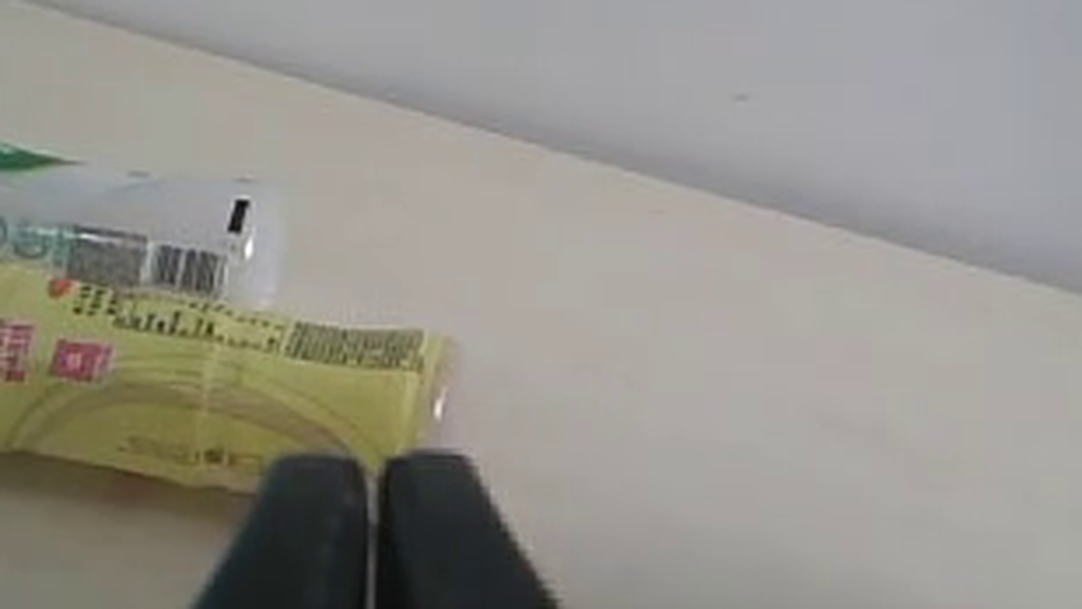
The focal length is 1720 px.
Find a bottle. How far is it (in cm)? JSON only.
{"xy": [169, 386], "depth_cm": 53.9}
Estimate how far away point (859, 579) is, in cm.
56.1
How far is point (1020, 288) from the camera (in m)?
0.723
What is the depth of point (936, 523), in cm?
58.8
